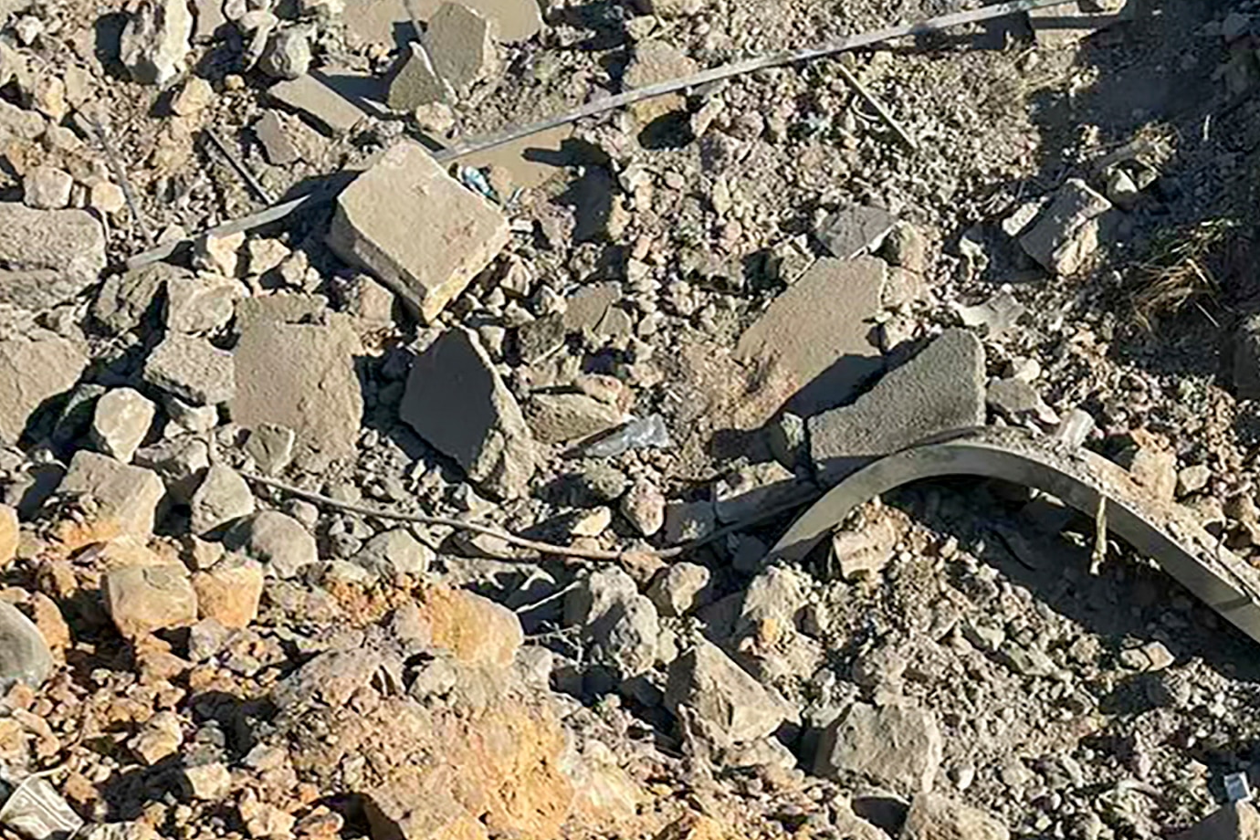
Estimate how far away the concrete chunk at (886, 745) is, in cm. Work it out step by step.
Edge pixels: (812, 752), (943, 752)
True span ≈ 34.6 cm
Span in the image = 943 - 812 = 131 px
Focal length ≈ 1910 px
Distance from the camera = focal length * true span / span in the image = 1910 * 34.6 / 131 = 504.5 cm
